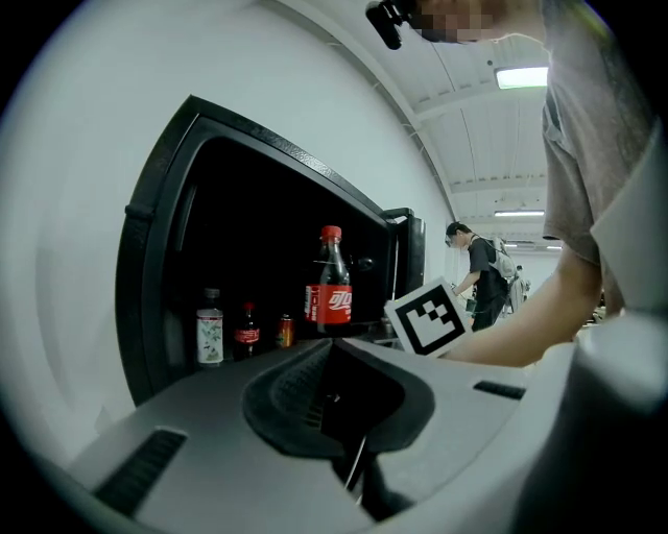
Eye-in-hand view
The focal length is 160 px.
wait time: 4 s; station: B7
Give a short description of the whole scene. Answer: A wide fisheye view shows a dark, open compartment against a white wall with several drinks inside. A person's arm and a black-and-white marker are on the right. Another person stands further back in a bright, white room.
I need to know if the point at (323,260) is closer than 40 centimeters to the camera. True or false? Answer: True
In terms of distance from the camera, does the can located at (285,332) exceed the small cola bottle located at (247,332)? True or false? Answer: True
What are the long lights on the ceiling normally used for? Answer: Lighting the room
How far is the pale-labelled bottle located at (210,328) from where the picture was taken? Report lengths in centimetres. Digits only. Answer: 27
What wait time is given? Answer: 4 s
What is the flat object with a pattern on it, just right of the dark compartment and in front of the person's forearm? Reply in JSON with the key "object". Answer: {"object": "black-and-white square marker"}
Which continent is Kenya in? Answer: Kenya is in Africa.
